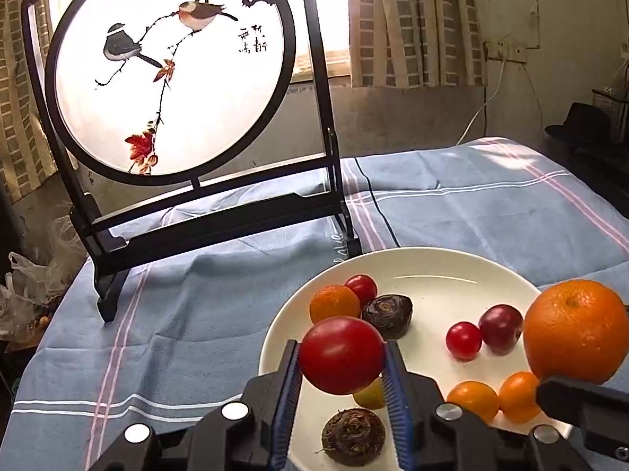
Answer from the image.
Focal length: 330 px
Prompt: In this photo, with respect to the white plate at (457, 282), does the black stand at (171, 65) appear left or right?
Response: Left

Prompt: In camera depth, does carrying the red tomato at (341, 355) to the white plate at (457, 282) take it farther from the lens or closer to the lens?
Response: Farther

Prompt: the spot where the black stand at (171, 65) is: what camera-relative move (left/right, up/down, forward/back) gets the red tomato at (341, 355) there? Measure in cm.
Response: Left: 18.5cm; up: 25.1cm; forward: 16.4cm

Prompt: If the robot picked up the black stand at (171, 65) and carried it over to the white plate at (457, 282), would it move up or down in the image?
Response: Down

Prompt: Based on the image, is the red tomato at (341, 355) less than 1cm across? (yes/no)
Response: No

